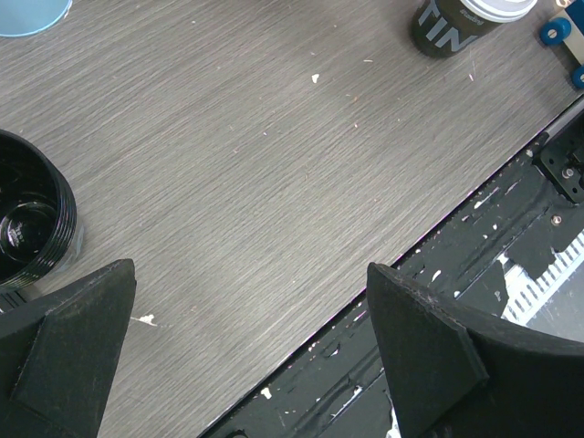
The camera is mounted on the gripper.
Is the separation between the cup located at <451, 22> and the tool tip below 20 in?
Yes
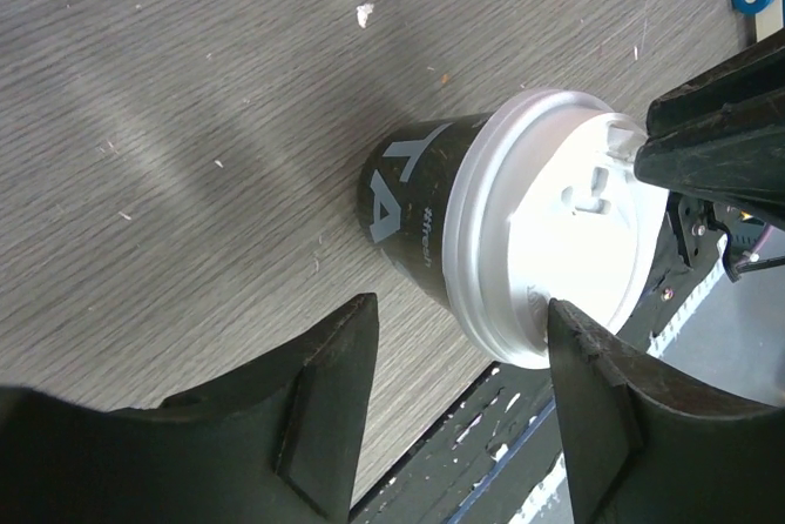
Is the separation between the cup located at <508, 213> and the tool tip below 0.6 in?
No
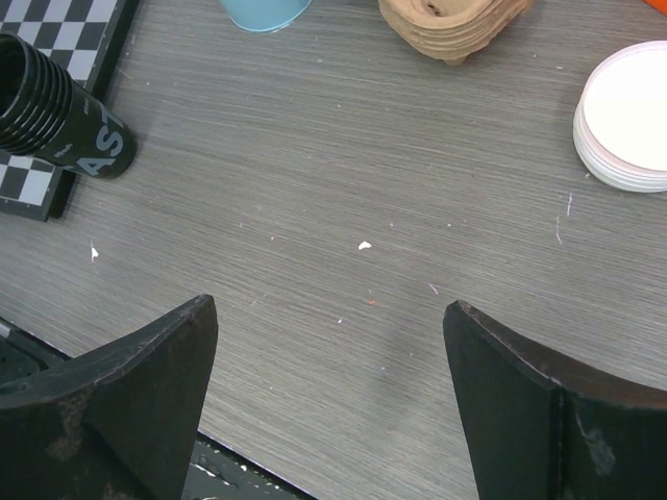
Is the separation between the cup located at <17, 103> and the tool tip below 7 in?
No
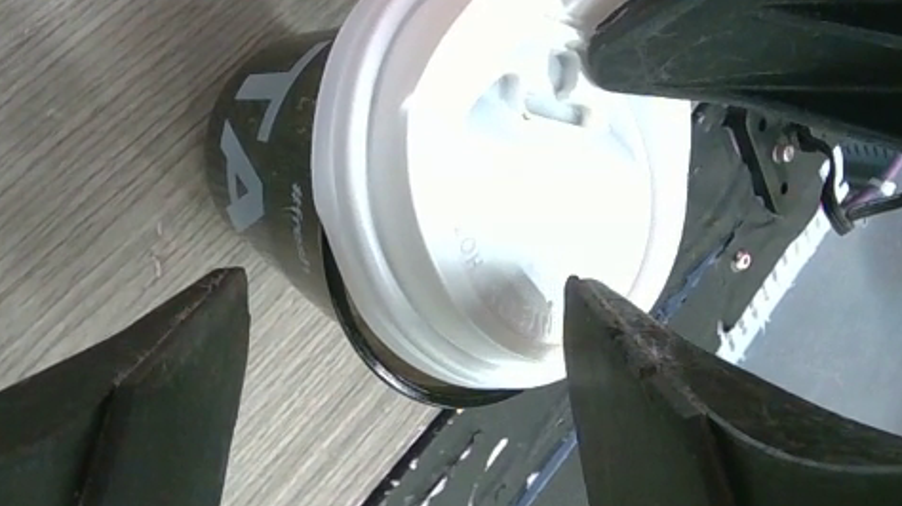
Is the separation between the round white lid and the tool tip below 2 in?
Yes
